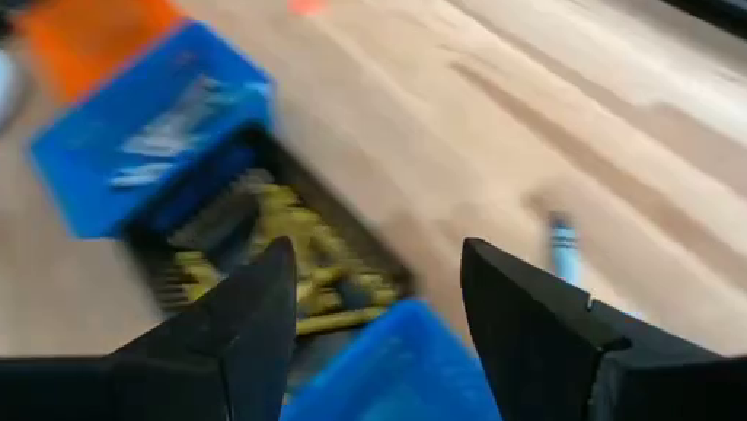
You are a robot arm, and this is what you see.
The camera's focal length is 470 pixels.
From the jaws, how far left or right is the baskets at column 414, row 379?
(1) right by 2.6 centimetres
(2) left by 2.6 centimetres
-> 1
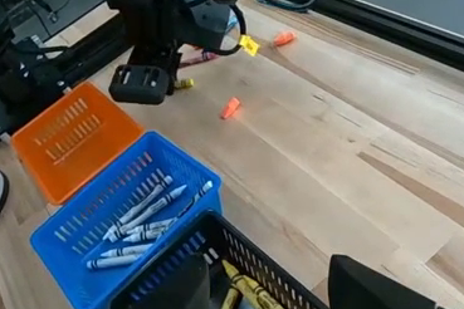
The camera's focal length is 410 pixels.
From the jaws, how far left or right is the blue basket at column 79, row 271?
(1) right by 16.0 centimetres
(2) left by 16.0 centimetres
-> 2
